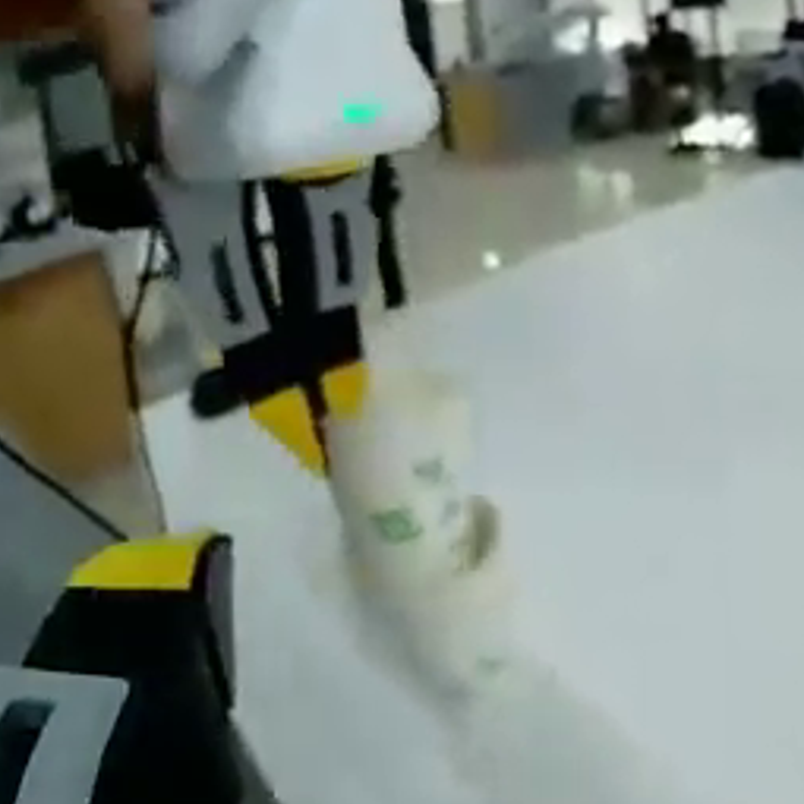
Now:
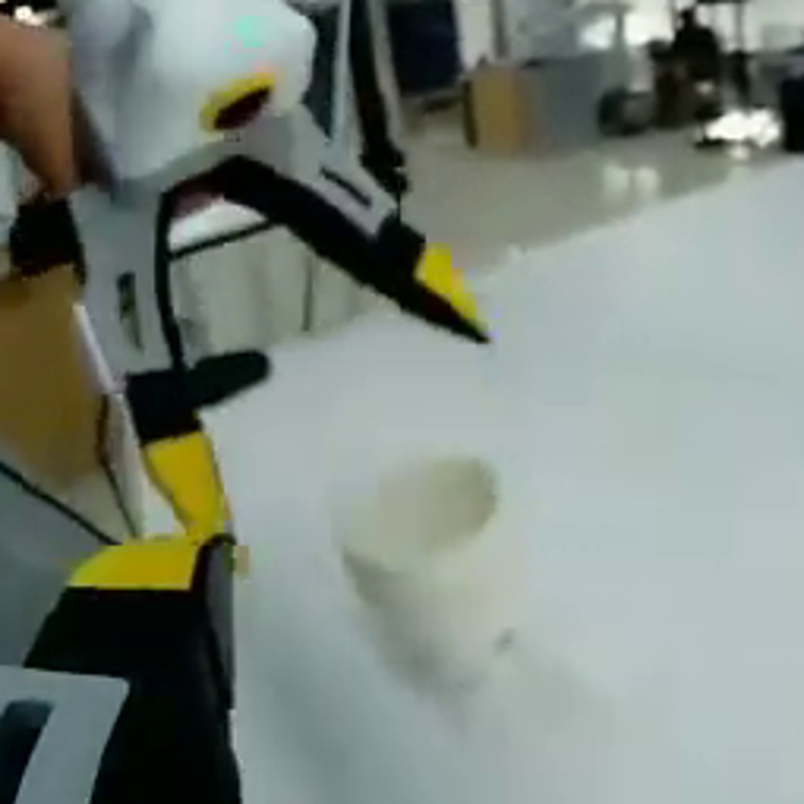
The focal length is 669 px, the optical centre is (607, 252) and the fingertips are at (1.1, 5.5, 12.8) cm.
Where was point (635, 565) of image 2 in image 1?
[628, 566]
